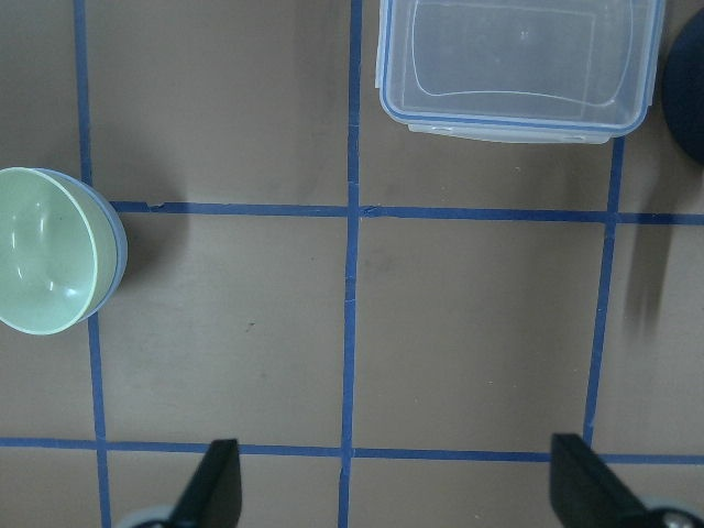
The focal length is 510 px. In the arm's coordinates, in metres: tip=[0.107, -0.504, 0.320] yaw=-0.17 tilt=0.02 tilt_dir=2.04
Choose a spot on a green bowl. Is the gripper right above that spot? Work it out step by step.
Green bowl: at (57, 235)
Going straight down, the gripper lands at: (372, 292)
Gap right in the picture ≈ -0.286 m
Gap up in the picture ≈ 0.062 m
Picture right, in the arm's axes = (cos(yaw), sin(yaw)) = (cos(-0.17), sin(-0.17)) = (0.986, -0.169)
Picture up, in the arm's axes = (-sin(yaw), cos(yaw)) = (0.169, 0.986)
Move = gap right × picture right + gap up × picture up = -0.286 × (0.986, -0.169) + 0.062 × (0.169, 0.986) = (-0.272, 0.109) m
New position = tip + move = (0.107, -0.504) + (-0.272, 0.109) = (-0.165, -0.395) m
Distance to move = √((-0.272)² + 0.109²) = 0.293 m
Lined up (within 0.02 m)? 0.293 ≥ 0.02, so no
